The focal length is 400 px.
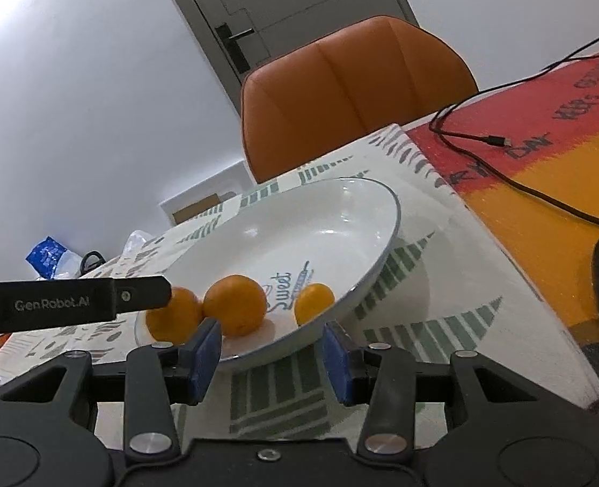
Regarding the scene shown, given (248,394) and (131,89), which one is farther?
(131,89)

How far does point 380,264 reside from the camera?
20.8 centimetres

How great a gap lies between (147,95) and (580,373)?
1.830m

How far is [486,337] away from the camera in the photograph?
17.4cm

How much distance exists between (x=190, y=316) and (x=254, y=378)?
57 millimetres

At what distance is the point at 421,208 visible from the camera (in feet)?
0.929

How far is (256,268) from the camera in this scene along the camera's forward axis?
0.337 m

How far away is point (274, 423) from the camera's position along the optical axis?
0.193m

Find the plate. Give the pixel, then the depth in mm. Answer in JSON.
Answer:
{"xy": [387, 232], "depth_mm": 238}

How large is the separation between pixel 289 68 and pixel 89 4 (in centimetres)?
133.6

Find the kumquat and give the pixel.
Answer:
(313,302)

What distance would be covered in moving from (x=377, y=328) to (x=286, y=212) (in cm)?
16.1

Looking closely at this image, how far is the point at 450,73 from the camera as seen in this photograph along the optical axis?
68.4 cm

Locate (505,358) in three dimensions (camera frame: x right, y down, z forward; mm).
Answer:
(93, 52, 157)

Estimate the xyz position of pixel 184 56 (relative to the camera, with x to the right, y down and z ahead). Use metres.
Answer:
(-0.489, -0.809, 1.549)

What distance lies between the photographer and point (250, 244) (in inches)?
13.95

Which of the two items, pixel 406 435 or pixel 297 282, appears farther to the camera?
pixel 297 282

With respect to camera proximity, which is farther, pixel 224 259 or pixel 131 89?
pixel 131 89

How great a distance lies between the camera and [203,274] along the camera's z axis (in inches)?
13.40
